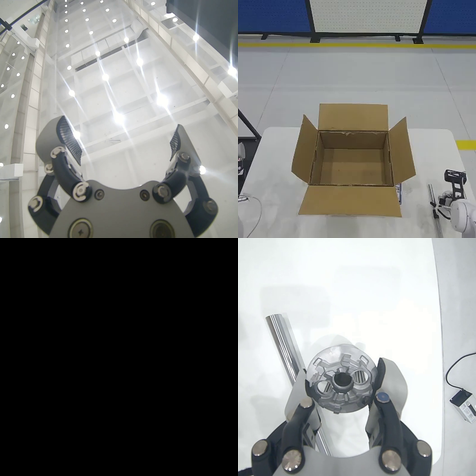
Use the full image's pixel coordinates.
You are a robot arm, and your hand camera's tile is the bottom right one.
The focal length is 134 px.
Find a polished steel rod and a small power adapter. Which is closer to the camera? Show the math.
Polished steel rod: at (284, 341), depth: about 14.0 cm
Small power adapter: at (466, 407), depth: about 83.0 cm
Compare the depths: 14.0 < 83.0
Answer: polished steel rod
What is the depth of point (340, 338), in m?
0.15
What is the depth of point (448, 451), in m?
1.02
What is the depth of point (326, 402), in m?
0.11
